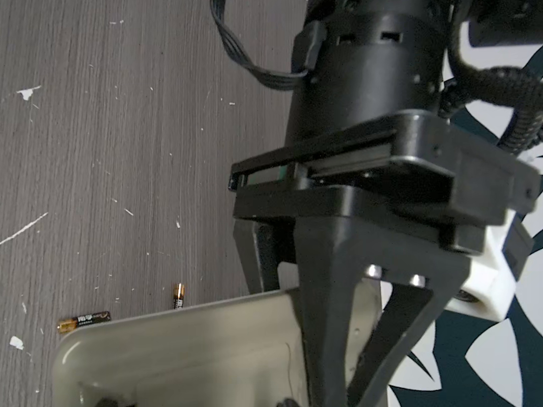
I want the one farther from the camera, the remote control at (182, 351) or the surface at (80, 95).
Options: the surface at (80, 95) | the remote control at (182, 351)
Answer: the surface at (80, 95)
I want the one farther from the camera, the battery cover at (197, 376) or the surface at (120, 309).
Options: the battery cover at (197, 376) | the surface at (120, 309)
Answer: the surface at (120, 309)
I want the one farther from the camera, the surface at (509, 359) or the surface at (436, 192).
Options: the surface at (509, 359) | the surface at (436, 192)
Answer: the surface at (509, 359)
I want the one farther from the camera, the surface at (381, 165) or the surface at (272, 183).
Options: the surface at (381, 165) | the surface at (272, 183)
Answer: the surface at (272, 183)
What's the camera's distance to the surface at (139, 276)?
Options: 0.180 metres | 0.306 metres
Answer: 0.306 metres
